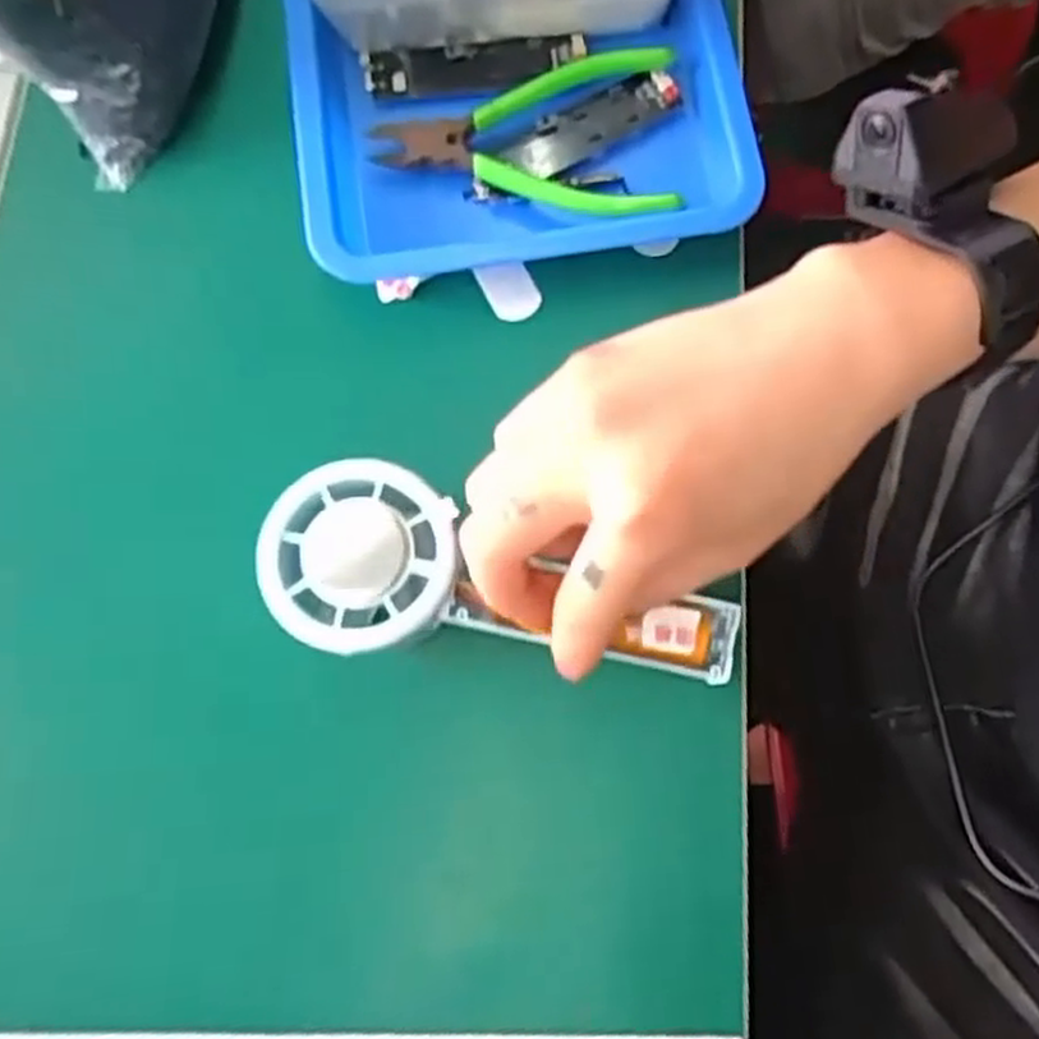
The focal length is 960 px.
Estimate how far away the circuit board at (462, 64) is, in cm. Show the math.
Edges: (364, 75), (584, 57)
Real span parallel to the image plane ≈ 9.2 cm
Apparent span = √((584 - 364)² + (75 - 57)²) = 221 px
Depth = focal length · real span / apparent span = 960 · 9.2 / 221 = 40.0 cm
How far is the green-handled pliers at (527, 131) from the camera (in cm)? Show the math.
Edges: (373, 141), (683, 100)
Real span parallel to the image plane ≈ 12.4 cm
Apparent span = √((683 - 373)² + (141 - 100)²) = 313 px
Depth = focal length · real span / apparent span = 960 · 12.4 / 313 = 38.0 cm
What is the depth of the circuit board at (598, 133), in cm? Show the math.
Edges: (512, 167), (679, 83)
Real span parallel to the image plane ≈ 7.6 cm
Apparent span = √((679 - 512)² + (167 - 83)²) = 187 px
Depth = focal length · real span / apparent span = 960 · 7.6 / 187 = 39.0 cm
